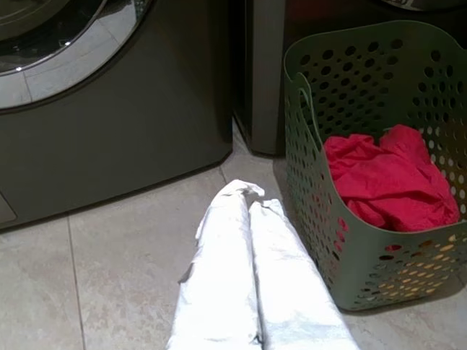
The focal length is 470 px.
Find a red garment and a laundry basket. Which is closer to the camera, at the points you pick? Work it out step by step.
Red garment: at (391, 183), depth ≈ 69.2 cm
Laundry basket: at (381, 75), depth ≈ 81.0 cm
Compare the depths: 69.2 < 81.0
Closer to the camera: red garment
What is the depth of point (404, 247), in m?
0.564
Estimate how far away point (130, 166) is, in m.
0.898
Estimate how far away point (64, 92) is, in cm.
72.4
